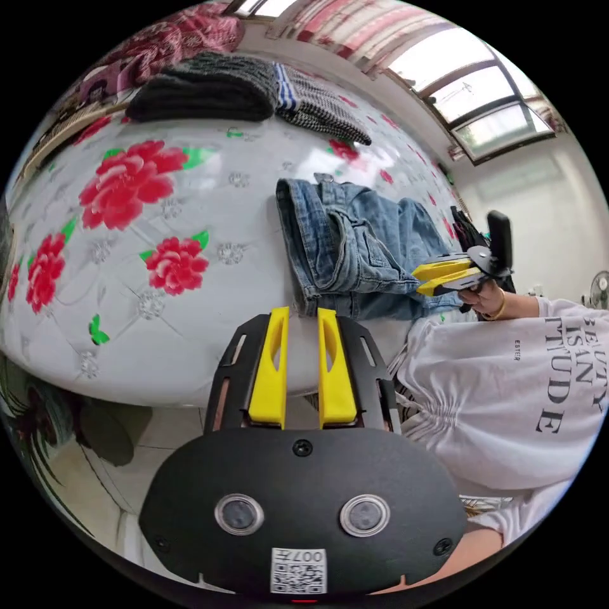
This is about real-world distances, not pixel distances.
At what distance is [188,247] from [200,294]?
2.86 inches

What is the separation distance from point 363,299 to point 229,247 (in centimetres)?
24.2

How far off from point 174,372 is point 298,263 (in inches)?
9.25

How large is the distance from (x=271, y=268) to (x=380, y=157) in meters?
0.78

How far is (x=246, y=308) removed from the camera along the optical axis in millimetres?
234

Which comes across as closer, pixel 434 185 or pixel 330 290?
pixel 330 290

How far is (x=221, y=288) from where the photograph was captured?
8.77 inches

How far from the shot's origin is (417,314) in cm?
41.7

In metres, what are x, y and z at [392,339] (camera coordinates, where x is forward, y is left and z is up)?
(0.372, -0.191, -0.068)

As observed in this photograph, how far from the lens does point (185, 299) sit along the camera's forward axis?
198 millimetres

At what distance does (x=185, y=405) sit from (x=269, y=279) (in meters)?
0.22

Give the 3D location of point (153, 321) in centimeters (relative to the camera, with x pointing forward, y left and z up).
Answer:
(17.2, 19.0, -1.5)

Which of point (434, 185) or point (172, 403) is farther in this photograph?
point (434, 185)

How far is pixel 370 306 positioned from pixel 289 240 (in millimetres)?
187

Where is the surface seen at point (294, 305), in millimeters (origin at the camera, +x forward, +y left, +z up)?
(268, 20, 6)

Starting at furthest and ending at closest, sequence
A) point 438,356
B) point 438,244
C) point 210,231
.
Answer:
1. point 438,244
2. point 438,356
3. point 210,231

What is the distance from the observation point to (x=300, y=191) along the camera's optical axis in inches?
10.23

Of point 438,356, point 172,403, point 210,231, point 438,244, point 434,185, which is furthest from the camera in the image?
point 434,185

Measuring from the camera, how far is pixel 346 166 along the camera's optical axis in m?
0.42

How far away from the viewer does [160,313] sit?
17.9 centimetres

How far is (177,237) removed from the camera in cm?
20.2

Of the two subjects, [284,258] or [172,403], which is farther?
[284,258]

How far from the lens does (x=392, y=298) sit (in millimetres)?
356
